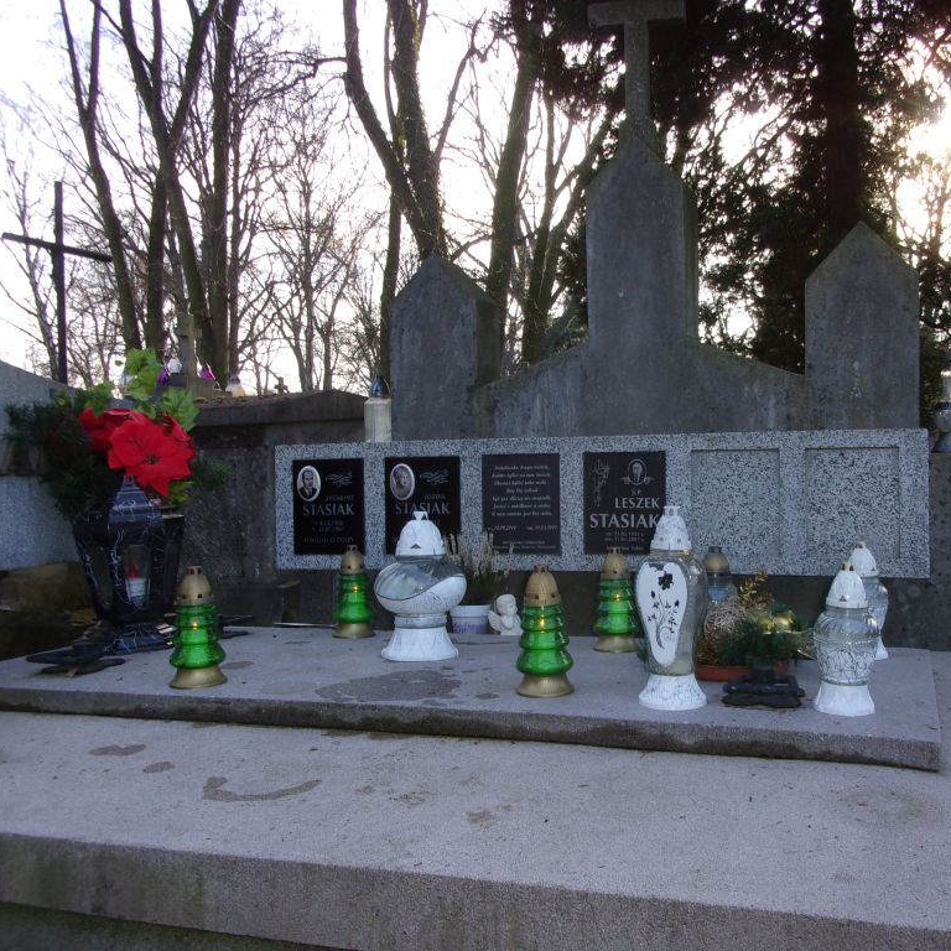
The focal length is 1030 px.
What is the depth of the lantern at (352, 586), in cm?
291.6
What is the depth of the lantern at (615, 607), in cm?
261.3
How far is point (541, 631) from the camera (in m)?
2.163
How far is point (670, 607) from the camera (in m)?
1.880
